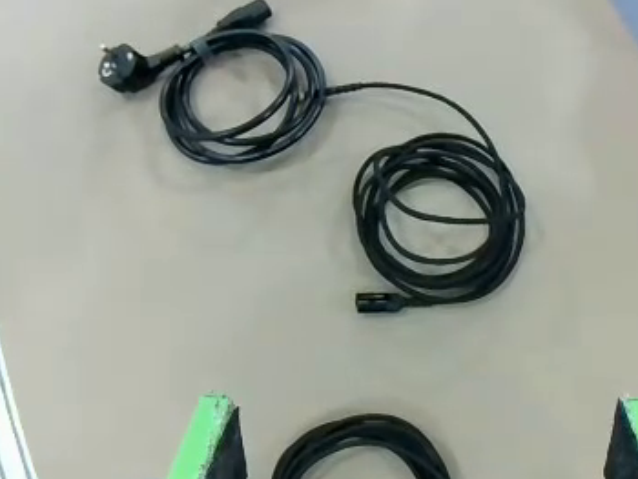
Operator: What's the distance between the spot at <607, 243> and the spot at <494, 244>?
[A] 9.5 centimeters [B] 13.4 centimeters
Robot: [A]
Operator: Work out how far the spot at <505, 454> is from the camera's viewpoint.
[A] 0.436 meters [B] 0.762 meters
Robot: [A]
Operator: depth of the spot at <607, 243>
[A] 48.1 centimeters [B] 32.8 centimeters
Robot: [A]
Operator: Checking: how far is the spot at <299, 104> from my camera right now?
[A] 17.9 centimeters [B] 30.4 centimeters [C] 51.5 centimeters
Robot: [C]
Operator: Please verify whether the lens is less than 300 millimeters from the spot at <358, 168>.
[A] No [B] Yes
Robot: [A]
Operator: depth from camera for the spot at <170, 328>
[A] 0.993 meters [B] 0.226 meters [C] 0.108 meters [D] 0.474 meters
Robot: [D]
